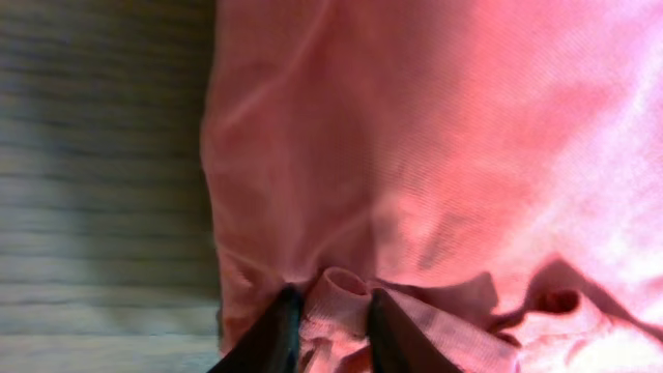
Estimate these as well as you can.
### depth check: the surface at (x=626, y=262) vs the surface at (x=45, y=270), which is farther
the surface at (x=626, y=262)

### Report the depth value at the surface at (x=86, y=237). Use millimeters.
77 mm

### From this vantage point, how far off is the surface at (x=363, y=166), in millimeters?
81 mm

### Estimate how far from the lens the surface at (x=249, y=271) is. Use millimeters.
84 mm

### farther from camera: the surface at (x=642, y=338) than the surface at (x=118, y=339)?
yes

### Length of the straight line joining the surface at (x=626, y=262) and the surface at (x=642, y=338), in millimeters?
34 mm

